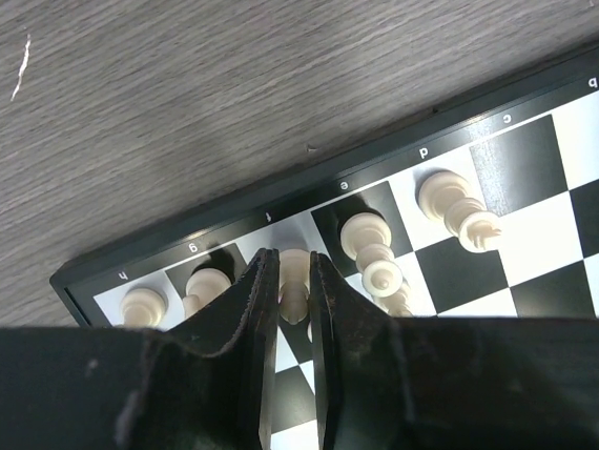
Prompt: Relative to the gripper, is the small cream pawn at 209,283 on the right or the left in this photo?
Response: left

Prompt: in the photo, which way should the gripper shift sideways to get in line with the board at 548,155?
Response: right

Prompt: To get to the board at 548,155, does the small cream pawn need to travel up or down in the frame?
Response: up

